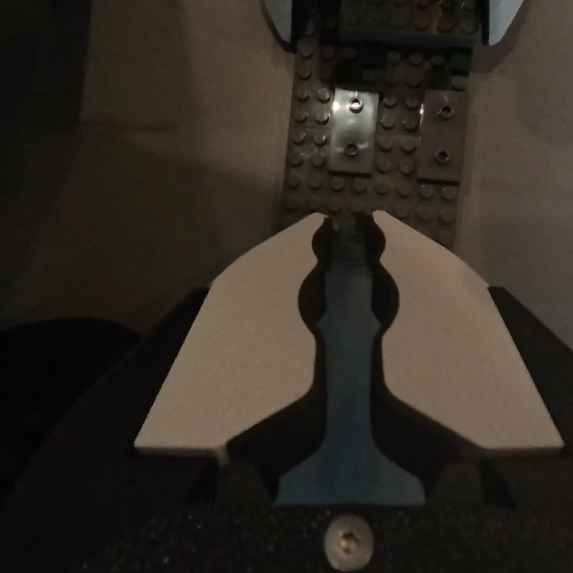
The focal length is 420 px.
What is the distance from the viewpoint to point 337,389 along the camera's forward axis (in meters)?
0.158

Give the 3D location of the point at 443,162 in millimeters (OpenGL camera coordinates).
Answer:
(57, 45, -141)

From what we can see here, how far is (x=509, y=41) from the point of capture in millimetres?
144

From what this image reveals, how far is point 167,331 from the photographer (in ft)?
0.294

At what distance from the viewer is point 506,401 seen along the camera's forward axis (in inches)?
2.65

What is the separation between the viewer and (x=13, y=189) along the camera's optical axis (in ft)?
0.579

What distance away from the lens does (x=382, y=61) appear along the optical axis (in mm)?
143

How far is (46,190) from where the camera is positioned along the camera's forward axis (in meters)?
0.174

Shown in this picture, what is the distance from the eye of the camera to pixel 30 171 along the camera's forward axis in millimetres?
175

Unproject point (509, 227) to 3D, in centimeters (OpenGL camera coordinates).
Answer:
(8.4, 2.2, -14.6)

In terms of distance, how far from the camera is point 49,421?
0.153 m

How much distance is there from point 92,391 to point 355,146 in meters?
0.112

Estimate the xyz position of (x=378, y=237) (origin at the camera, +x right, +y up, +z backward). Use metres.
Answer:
(0.026, 0.014, -0.112)

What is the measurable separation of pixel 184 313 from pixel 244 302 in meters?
0.012
